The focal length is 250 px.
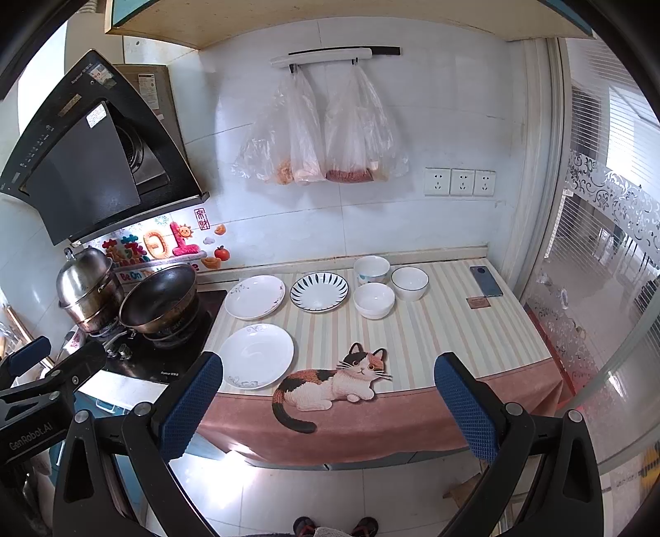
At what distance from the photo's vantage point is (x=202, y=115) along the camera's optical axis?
54.7 cm

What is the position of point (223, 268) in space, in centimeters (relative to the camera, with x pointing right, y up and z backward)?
(-39.3, 4.3, -89.3)

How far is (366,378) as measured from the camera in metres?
0.544

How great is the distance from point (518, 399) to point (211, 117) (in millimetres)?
1076

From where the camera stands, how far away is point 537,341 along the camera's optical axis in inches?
20.45

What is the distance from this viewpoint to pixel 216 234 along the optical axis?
2.636 ft

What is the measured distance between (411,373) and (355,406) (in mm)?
150

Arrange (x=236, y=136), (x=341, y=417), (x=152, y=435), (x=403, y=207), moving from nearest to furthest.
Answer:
(x=152, y=435), (x=341, y=417), (x=236, y=136), (x=403, y=207)

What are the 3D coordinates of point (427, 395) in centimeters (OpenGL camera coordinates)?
(21.5, -25.3, -48.5)

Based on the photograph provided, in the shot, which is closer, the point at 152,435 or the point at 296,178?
the point at 152,435

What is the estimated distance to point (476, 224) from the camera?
30.32 inches

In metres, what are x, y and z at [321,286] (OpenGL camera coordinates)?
(-0.025, -0.021, -0.820)

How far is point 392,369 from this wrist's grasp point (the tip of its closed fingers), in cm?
48.2

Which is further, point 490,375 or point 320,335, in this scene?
point 320,335

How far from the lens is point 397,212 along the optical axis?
0.760m

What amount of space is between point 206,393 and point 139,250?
3.435ft

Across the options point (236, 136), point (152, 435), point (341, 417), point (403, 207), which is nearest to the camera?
point (152, 435)

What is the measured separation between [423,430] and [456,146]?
0.753 m

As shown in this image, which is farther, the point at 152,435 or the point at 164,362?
the point at 164,362

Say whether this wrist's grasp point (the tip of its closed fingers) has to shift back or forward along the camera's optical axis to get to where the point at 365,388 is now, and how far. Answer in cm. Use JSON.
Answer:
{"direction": "forward", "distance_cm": 39.6}

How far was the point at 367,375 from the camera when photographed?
0.552m

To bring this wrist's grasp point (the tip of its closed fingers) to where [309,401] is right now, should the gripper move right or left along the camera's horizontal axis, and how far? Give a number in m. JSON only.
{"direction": "left", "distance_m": 0.043}

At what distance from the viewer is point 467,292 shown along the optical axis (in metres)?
0.716

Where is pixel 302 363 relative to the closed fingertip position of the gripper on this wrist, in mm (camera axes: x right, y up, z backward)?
(-64, -168, -470)

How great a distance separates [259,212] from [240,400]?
21.48 inches

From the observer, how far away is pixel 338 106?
526 millimetres

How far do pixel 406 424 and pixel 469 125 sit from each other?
0.797m
